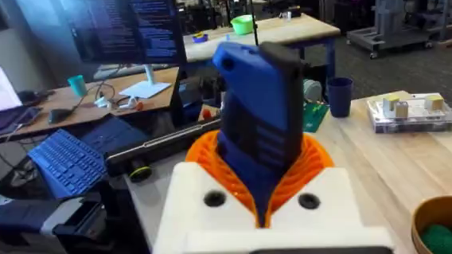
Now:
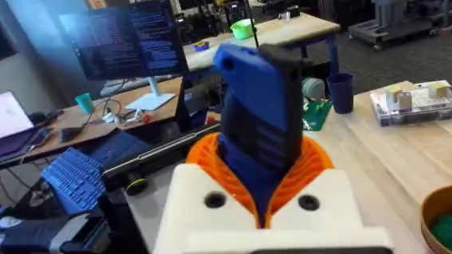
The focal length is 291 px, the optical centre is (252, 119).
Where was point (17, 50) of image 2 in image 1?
[11, 25]
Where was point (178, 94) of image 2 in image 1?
[174, 84]
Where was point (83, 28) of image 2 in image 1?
[82, 8]
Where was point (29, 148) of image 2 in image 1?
[16, 126]
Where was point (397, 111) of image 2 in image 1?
[393, 120]
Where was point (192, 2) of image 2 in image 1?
out of view
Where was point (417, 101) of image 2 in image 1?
[413, 111]
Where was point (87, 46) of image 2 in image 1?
[85, 28]
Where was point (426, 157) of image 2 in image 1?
[418, 166]
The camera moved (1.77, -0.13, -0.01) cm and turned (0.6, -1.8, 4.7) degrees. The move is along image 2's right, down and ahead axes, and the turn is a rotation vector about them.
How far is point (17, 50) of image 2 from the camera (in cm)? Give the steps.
Same point in image 1: (11, 25)
Lens distortion: small
Without the rotation = (11, 25) rotated by (-0.6, 1.8, -4.7) degrees = (20, 50)
Shift in x = 20 − 17 = 3 px, too small to triangulate
Estimated depth ≈ 240.3 cm
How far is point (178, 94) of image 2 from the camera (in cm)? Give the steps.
Same point in image 1: (174, 84)
Lens distortion: small
Without the rotation = (174, 84) rotated by (-0.6, 1.8, -4.7) degrees = (181, 93)
Shift in x = 181 − 178 = 3 px, too small to triangulate
Estimated depth ≈ 165.0 cm
